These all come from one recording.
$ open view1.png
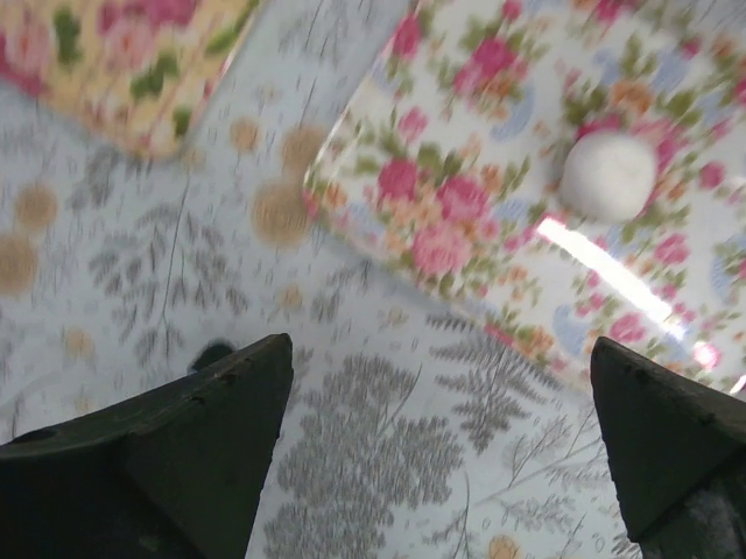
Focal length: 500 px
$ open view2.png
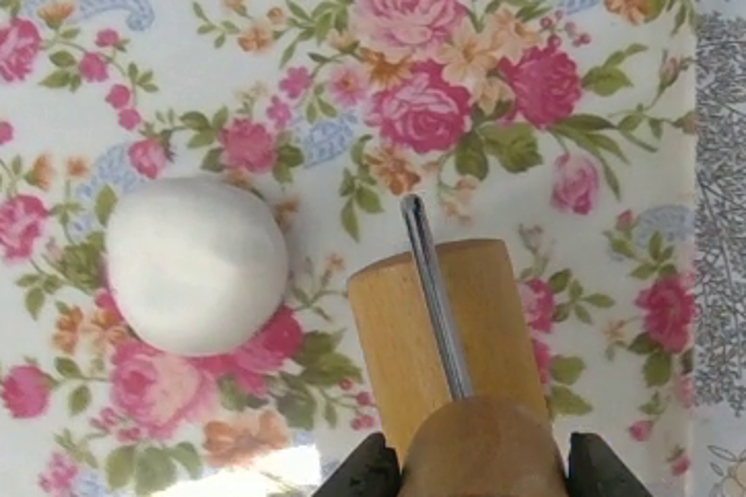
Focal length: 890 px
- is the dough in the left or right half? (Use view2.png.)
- Left.
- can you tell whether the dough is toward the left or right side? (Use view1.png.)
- Right.
